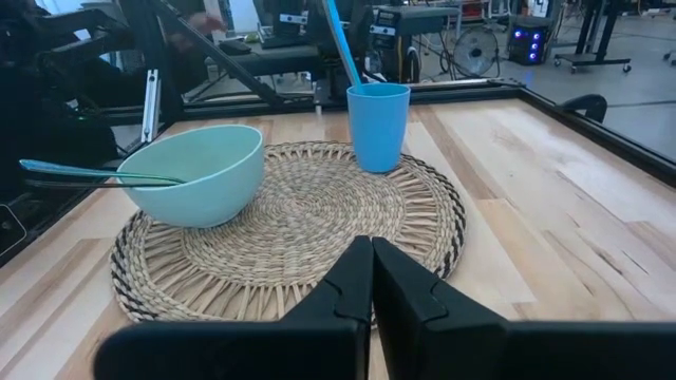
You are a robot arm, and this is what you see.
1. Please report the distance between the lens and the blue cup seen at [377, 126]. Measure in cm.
The distance from the camera to the blue cup seen at [377, 126] is 41.7cm.
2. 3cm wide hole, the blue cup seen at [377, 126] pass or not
no
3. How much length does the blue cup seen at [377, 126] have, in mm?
Judging from the image, the blue cup seen at [377, 126] is about 120mm long.
